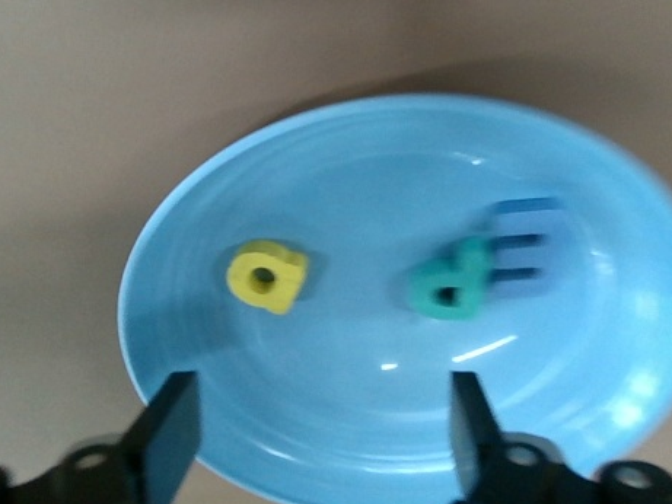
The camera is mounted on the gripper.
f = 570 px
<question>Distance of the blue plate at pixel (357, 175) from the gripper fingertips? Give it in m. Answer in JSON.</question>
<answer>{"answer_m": 0.066}</answer>
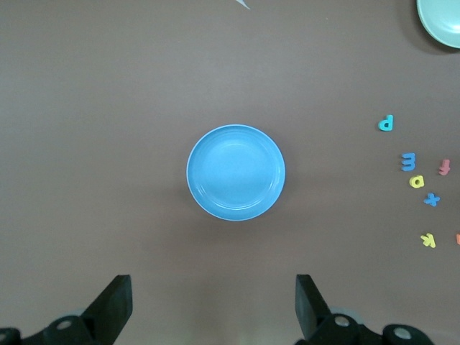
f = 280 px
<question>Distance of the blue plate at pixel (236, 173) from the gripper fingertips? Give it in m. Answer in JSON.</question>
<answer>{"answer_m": 0.421}</answer>
